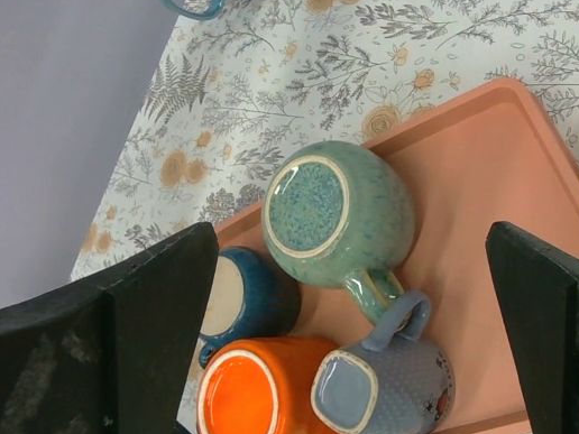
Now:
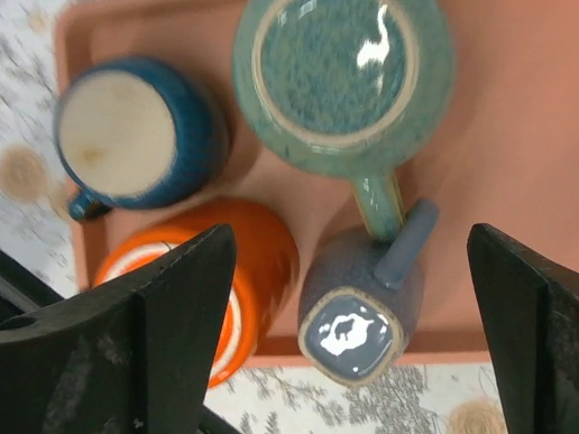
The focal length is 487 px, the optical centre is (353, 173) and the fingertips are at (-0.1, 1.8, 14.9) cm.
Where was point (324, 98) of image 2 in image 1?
[306, 229]
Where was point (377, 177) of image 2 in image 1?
[355, 274]
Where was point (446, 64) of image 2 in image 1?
[371, 184]
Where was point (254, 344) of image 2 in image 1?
[299, 425]
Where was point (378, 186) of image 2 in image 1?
[358, 281]
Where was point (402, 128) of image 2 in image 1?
[350, 232]
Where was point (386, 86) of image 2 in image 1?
[336, 210]
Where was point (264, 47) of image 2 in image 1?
[270, 210]
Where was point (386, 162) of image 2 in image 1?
[353, 259]
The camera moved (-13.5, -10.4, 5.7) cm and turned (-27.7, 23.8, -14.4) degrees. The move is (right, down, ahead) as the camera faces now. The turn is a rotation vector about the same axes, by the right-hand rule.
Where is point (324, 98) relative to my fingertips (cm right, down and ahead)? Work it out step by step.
Same point in image 1: (306, 229)
Lens distortion: small
Without the rotation = (306, 229) rotated by (27.7, -23.8, 14.4) degrees = (82, -75)
Shift in x = 82 - 324 = -242 px
Pixels from centre = 82 - 353 = -271 px
Depth = (focal length · move right - pixels from centre · move ahead) / shift = (487 · (-13.5) - (-271) · 5.7) / (-242) = (-6574.5 - (-1544.7)) / (-242) = -5029.8 / (-242) = 20.8 cm
Right of the camera = (x - centre x) · depth / focal length = (324 - 353) · 20.8 / 487 = -1.2 cm
Down from the camera = (y - centre y) · depth / focal length = (98 - 173) · 20.8 / 487 = -3.2 cm
Offset = (right, down, depth) - fingertips = (-1.2, -3.2, 20.8) - (-0.1, 1.8, 14.9) = (-1.1, -5.0, 5.9) cm
Is that point where the fingertips would close? no
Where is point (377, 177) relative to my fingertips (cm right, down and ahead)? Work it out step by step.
Same point in image 1: (355, 274)
Lens distortion: small
Without the rotation = (355, 274) rotated by (27.7, -23.8, 14.4) degrees = (139, -1)
Shift in x = 139 - 377 = -238 px
Pixels from centre = 139 - 353 = -214 px
Depth = (focal length · move right - pixels from centre · move ahead) / shift = (487 · (-13.5) - (-214) · 5.7) / (-238) = (-6574.5 - (-1219.8)) / (-238) = -5354.7 / (-238) = 22.5 cm
Right of the camera = (x - centre x) · depth / focal length = (377 - 353) · 22.5 / 487 = 1.1 cm
Down from the camera = (y - centre y) · depth / focal length = (177 - 173) · 22.5 / 487 = 0.2 cm
Offset = (right, down, depth) - fingertips = (1.1, 0.2, 22.5) - (-0.1, 1.8, 14.9) = (1.2, -1.6, 7.6) cm
Is that point where the fingertips would close? no
